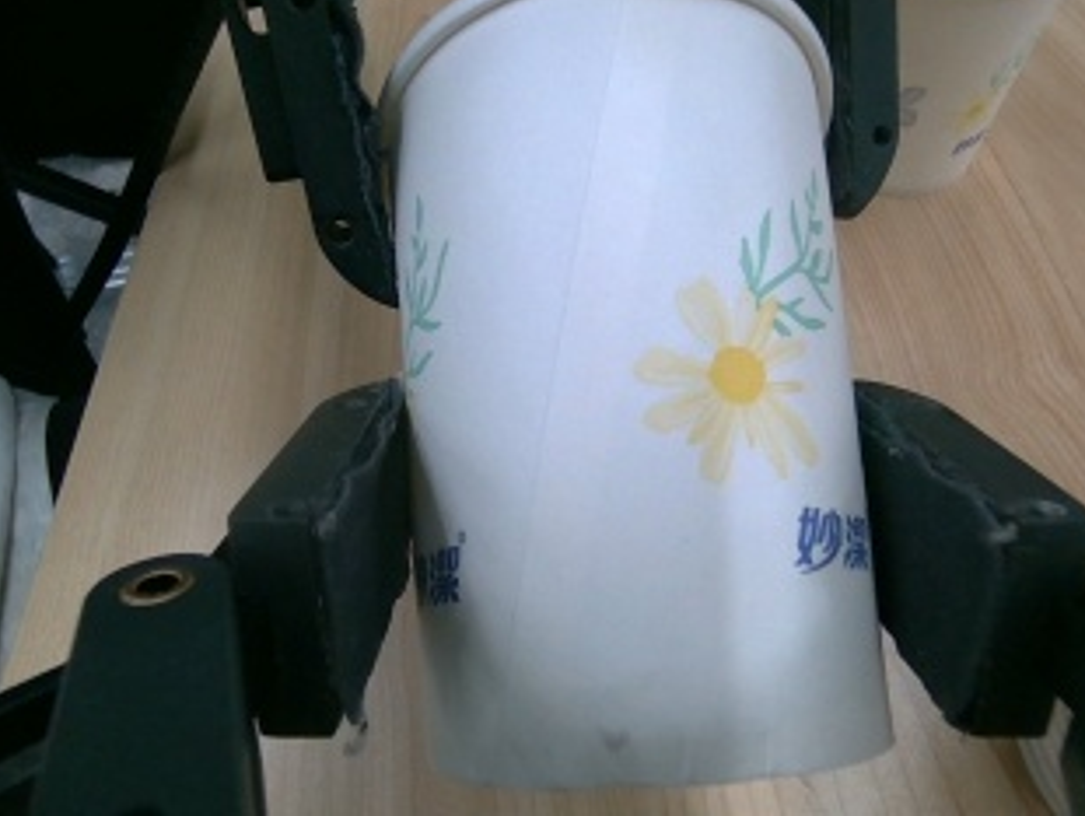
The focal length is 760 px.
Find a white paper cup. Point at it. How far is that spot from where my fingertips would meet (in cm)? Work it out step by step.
Where the fingertips would meet: pixel (622, 439), depth ≈ 11.2 cm
White paper cup: pixel (642, 576), depth ≈ 6.7 cm
Forward = object depth - fingertip depth = 6.7 - 11.2 = -4.5 cm
Right of the fingertips ≈ -0.2 cm
Down from the fingertips ≈ 0.9 cm
Total distance = √(forward² + right² + down²) = √((-4.5)² + (-0.2)² + 0.9²) = 4.6 cm
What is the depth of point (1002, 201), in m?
0.270
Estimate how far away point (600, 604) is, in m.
0.067
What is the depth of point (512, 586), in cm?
6.9
